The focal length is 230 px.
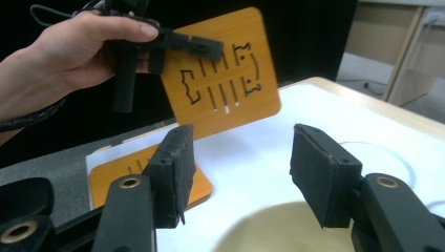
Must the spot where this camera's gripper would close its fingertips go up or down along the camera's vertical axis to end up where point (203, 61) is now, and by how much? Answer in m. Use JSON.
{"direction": "up", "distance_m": 0.088}

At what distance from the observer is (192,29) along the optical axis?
0.276m

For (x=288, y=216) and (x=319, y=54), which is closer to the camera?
(x=288, y=216)

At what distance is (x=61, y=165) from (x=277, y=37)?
1423 mm

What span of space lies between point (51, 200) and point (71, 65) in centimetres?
21.7

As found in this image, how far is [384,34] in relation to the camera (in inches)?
58.18

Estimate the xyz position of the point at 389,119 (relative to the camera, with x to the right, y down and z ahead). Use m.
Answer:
(0.309, -0.013, 0.420)

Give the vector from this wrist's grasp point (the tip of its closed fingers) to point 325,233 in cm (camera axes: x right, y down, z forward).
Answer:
(5.8, 6.3, 3.4)

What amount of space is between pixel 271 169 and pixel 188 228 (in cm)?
14.1

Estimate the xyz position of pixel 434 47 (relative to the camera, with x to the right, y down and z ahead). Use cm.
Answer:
(119.6, -44.4, 128.4)

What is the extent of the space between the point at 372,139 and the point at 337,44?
3.851ft

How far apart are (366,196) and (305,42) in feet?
4.697

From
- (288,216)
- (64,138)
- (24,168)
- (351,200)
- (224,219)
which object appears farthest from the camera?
(24,168)

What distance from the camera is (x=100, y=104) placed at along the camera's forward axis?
1097 mm

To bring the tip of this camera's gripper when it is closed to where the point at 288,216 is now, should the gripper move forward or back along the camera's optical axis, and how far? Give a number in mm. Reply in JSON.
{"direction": "forward", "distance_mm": 29}

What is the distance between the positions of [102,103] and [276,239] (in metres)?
1.143

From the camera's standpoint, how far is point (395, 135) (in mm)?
381

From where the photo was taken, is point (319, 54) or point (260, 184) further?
point (319, 54)

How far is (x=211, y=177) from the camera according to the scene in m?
0.325

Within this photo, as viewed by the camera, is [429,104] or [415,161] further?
[429,104]

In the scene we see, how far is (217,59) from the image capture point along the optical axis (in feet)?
0.926

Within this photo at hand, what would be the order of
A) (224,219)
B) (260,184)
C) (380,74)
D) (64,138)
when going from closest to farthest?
(224,219)
(260,184)
(64,138)
(380,74)

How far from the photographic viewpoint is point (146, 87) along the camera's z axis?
3.292ft

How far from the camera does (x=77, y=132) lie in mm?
1161

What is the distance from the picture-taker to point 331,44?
134.2 cm

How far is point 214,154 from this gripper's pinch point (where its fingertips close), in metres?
0.256

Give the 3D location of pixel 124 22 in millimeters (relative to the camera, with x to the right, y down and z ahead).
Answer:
(-99, -105, 229)
